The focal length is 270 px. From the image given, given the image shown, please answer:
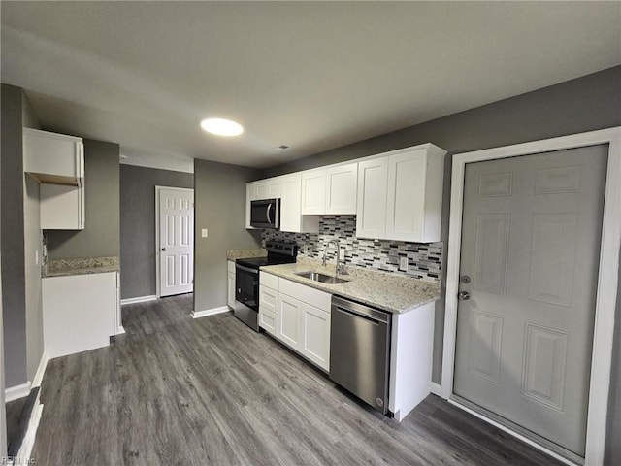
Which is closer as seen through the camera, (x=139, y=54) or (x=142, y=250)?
(x=139, y=54)

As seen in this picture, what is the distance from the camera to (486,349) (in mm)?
2045

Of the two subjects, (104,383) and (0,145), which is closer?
(0,145)

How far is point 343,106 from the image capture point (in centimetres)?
210

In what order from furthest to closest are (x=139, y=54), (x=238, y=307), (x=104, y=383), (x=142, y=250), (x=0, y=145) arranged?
(x=142, y=250) → (x=238, y=307) → (x=104, y=383) → (x=0, y=145) → (x=139, y=54)

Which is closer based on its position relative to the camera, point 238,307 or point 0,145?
point 0,145

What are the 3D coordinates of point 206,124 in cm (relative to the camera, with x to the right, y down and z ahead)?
(-98, -101, 249)

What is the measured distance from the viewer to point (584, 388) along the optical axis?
1636mm

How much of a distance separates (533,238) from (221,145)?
3.10 m

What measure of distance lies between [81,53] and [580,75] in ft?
9.63

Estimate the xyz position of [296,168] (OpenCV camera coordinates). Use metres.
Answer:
(-0.20, -0.93, 3.84)

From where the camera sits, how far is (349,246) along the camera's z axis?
3047 millimetres

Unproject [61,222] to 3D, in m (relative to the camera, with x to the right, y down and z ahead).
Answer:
(-2.49, -0.10, 2.65)

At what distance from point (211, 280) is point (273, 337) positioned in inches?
55.4

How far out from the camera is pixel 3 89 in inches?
74.9

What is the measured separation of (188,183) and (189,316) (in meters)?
2.49

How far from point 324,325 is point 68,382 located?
91.3 inches

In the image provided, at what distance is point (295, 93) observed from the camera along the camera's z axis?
1.91m

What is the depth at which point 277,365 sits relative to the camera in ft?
8.91

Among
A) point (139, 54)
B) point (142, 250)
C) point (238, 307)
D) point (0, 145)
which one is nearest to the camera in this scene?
point (139, 54)

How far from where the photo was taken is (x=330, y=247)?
3.32 meters

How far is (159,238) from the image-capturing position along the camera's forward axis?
471 cm

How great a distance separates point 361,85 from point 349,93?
12 centimetres
